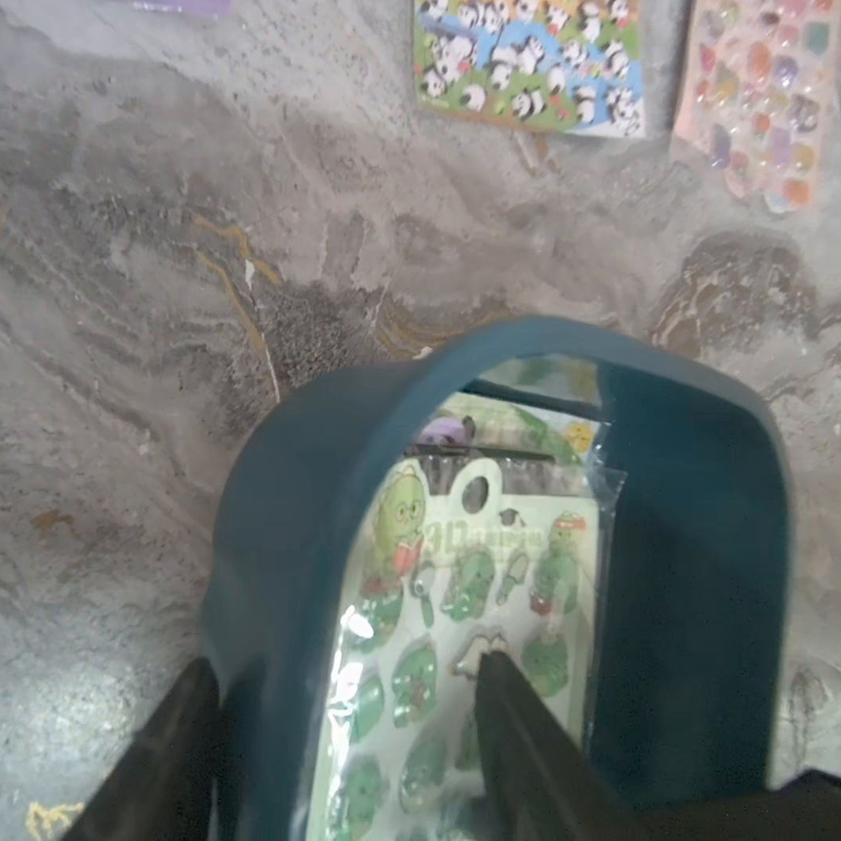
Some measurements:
Estimate how much forward motion is left before the fingertips come level with the dark teal storage box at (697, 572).
1. 62 mm 2. 99 mm
1

Sideways move to line up with the dark teal storage box, please.
1. right 111 mm 2. left 111 mm
1

